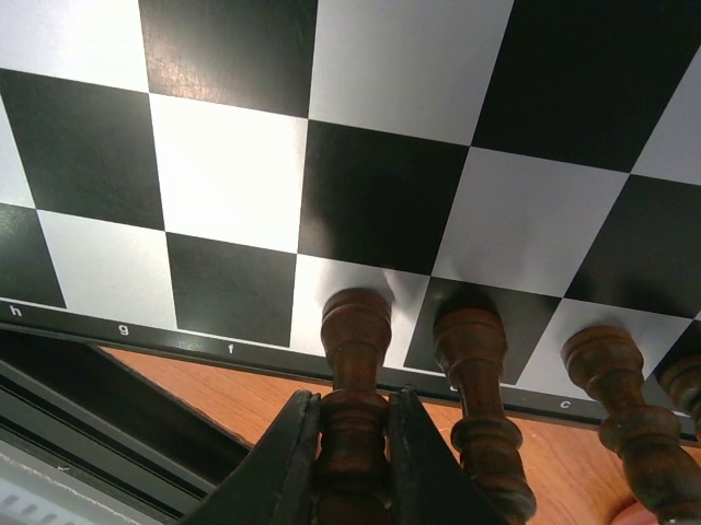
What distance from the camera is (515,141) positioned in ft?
0.27

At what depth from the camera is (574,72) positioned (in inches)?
2.88

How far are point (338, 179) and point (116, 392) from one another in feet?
0.53

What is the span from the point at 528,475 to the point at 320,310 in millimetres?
122

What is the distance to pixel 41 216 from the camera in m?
0.10

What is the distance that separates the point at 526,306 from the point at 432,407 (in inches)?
2.53

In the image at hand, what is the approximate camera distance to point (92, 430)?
189 millimetres

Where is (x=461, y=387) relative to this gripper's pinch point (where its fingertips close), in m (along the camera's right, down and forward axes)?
(0.023, -0.006, -0.002)

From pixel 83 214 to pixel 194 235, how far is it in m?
0.03

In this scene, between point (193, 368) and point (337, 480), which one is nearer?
point (337, 480)

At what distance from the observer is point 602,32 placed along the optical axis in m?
0.07

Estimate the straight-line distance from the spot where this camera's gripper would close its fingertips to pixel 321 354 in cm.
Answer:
2.6

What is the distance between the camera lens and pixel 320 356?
0.389ft

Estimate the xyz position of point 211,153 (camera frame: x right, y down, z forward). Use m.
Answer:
(-0.029, -0.022, 0.088)

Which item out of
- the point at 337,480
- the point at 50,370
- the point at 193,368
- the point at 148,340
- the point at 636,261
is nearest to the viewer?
the point at 337,480

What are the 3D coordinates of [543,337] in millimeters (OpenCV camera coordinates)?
(48, 19, 107)

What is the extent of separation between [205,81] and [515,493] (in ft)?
0.30

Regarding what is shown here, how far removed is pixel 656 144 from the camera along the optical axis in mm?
79

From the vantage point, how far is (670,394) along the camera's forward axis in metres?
0.11

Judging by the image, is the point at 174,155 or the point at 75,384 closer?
the point at 174,155

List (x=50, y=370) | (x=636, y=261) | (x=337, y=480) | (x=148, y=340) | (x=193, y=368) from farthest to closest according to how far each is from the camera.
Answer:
(x=50, y=370), (x=193, y=368), (x=148, y=340), (x=636, y=261), (x=337, y=480)

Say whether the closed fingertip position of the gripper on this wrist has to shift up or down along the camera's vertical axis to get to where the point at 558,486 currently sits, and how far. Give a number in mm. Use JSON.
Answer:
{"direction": "down", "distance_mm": 57}

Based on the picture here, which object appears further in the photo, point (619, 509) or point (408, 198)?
point (619, 509)

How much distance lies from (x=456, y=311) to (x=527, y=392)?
3.7cm

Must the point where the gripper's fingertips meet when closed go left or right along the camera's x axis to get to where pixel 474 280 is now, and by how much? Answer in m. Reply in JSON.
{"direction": "right", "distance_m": 0.028}

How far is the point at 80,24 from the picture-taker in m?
0.08

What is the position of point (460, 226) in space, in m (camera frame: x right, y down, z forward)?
(0.023, -0.008, 0.092)
